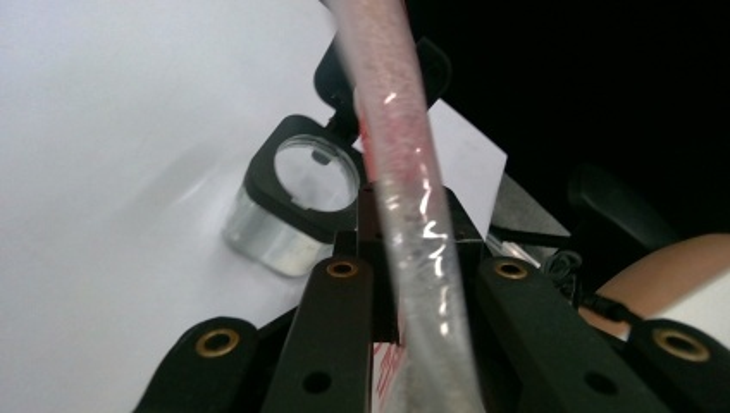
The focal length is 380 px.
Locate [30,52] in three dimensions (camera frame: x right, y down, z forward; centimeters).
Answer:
(-23.5, -10.8, 26.1)

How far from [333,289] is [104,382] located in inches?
7.94

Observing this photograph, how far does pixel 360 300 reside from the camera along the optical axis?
67 millimetres

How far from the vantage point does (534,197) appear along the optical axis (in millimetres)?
1350

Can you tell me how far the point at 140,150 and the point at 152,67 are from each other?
0.083 metres

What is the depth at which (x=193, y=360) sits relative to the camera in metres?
0.056

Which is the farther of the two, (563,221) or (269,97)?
(563,221)

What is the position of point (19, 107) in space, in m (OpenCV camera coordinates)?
(-0.225, -0.064, 0.242)

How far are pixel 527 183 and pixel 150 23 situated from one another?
125.0 centimetres

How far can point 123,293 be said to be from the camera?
0.222 m

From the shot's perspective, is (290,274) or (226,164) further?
(226,164)

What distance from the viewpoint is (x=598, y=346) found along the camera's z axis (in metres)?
0.055

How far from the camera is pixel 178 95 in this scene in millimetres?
304

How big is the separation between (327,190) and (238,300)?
125mm

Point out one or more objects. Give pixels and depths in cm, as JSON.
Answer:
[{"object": "open jar", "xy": [296, 202], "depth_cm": 21.4}]

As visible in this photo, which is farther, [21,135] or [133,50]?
[133,50]

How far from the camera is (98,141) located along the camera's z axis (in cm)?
25.6

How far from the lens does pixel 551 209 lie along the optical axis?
135.8 cm
